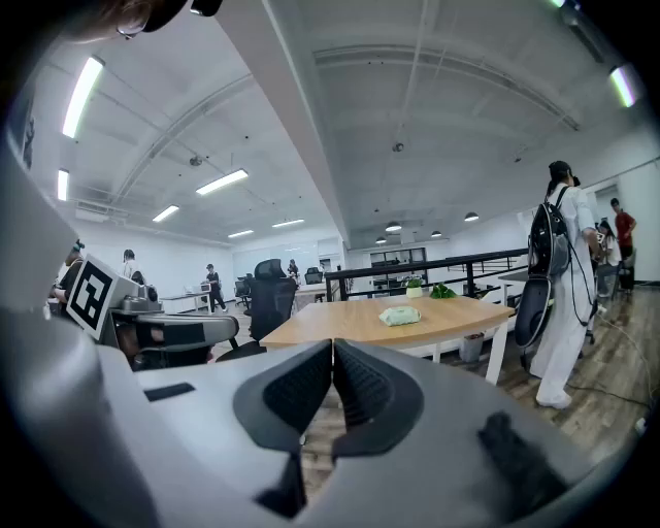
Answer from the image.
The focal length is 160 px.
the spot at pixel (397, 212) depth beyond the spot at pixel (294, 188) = 1.22 meters
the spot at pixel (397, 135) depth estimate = 2.44 meters
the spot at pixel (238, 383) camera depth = 0.05 meters
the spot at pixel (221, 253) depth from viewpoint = 5.62 meters
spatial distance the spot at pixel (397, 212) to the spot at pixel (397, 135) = 3.51 meters
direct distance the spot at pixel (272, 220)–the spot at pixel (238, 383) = 6.53 meters
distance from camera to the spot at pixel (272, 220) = 5.89 meters
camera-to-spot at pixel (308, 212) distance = 5.77 meters
